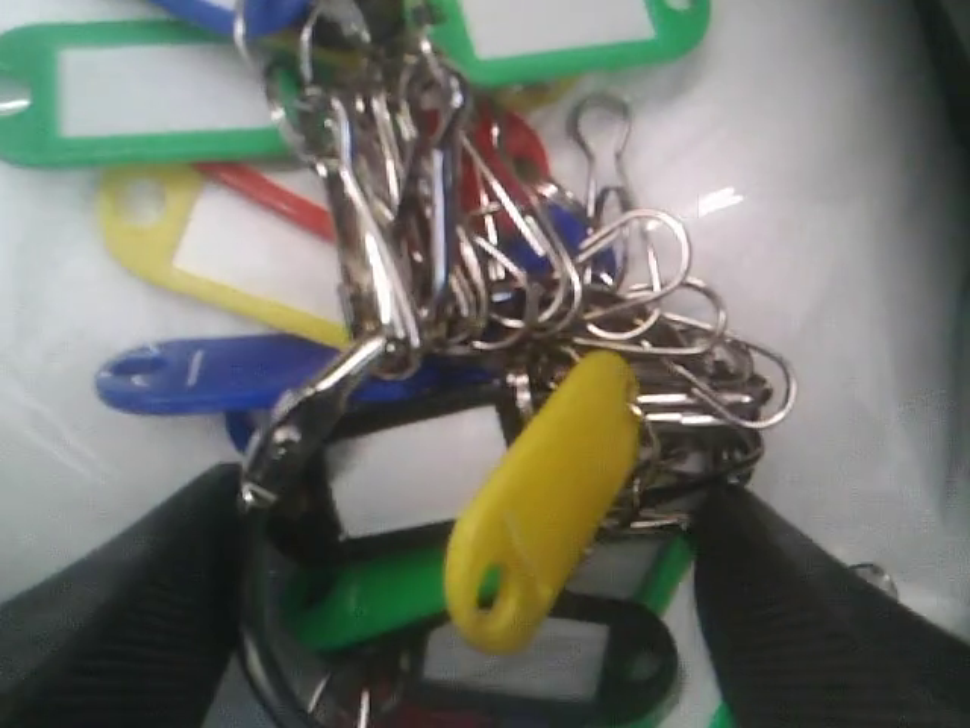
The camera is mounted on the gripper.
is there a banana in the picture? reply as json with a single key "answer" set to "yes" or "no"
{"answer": "no"}

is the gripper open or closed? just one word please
open

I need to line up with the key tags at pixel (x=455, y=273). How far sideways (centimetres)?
0.3 cm to the left

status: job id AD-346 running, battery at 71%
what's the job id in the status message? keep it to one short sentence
the job id is AD-346.

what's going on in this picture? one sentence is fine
a pile of colorful plastic key tags with metal rings and clips sits on a pale surface, with dark gripper fingers reaching in from the bottom.

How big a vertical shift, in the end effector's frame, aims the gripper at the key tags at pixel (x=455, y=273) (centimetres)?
4.3 cm up

